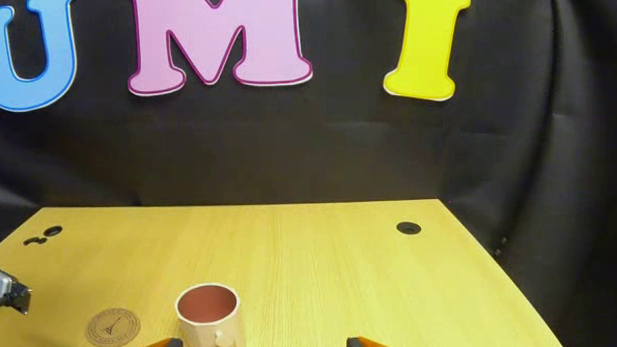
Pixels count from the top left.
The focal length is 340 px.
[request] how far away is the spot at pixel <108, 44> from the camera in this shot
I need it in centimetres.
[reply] 51 centimetres
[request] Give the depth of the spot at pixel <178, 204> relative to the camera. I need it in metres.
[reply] 0.72 metres
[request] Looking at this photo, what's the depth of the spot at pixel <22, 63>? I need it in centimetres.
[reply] 47 centimetres
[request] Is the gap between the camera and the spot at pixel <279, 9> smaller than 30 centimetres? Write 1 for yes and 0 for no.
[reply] 0
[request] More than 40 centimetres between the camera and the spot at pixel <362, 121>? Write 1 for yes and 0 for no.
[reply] 1
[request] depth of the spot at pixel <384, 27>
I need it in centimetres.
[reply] 58 centimetres
